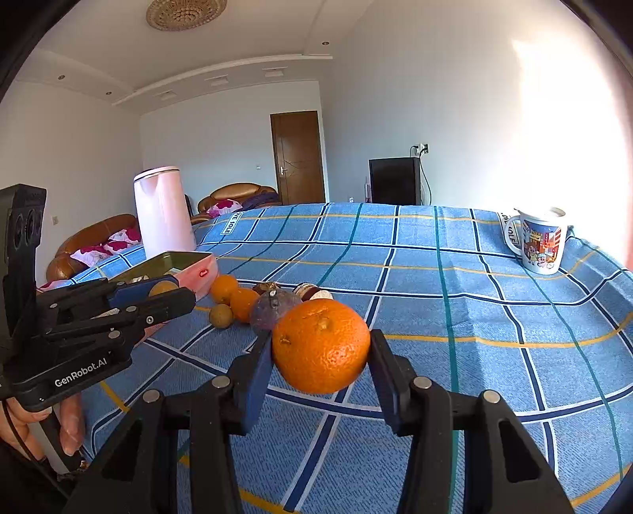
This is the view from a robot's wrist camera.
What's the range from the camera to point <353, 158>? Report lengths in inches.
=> 116.0 in
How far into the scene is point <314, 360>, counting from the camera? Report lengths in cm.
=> 9.3 cm
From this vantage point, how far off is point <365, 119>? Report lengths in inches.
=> 90.5 in
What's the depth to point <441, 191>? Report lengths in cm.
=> 146.2 cm
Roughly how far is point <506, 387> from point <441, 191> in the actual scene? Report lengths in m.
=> 1.643 m
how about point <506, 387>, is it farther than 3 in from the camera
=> Yes
